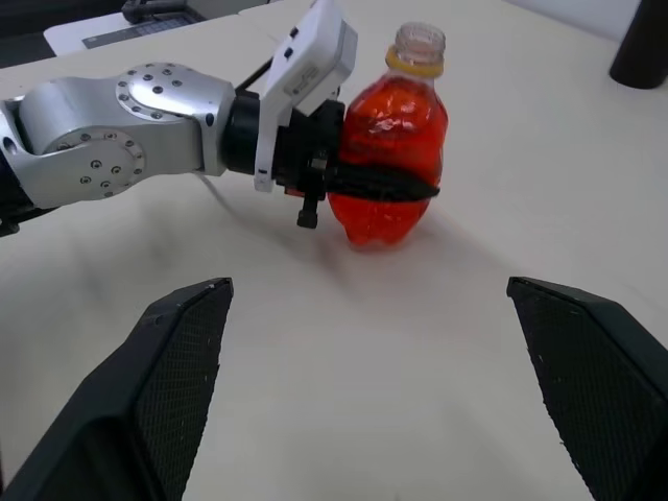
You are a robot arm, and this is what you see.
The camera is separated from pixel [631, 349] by 6.5 cm.
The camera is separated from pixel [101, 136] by 22.5 cm.
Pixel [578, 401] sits 7.5 cm from the camera.
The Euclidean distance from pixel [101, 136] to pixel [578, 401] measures 24.4 cm.
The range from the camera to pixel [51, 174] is 22.9 cm.
